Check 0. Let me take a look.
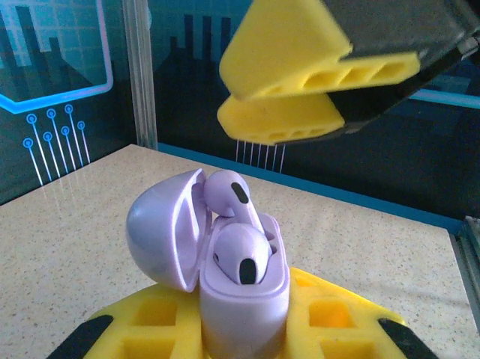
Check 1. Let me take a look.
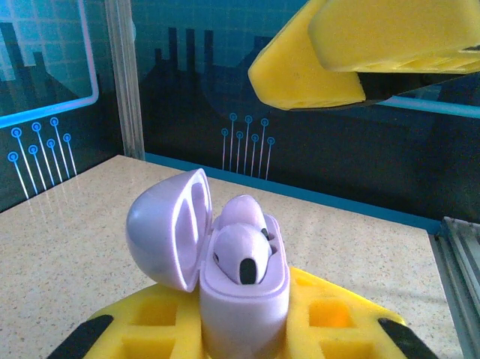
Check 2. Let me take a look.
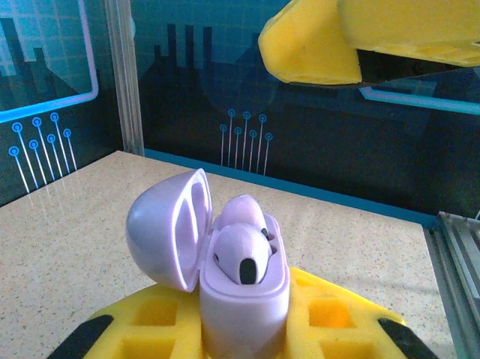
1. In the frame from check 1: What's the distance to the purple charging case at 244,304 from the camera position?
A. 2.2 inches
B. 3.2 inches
A
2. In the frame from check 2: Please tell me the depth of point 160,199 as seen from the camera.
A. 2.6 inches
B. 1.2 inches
A
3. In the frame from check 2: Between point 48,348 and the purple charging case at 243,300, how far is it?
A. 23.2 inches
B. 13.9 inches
B
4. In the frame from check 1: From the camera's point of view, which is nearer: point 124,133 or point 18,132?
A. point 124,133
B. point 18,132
B
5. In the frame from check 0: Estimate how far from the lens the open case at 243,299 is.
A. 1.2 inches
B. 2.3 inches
B
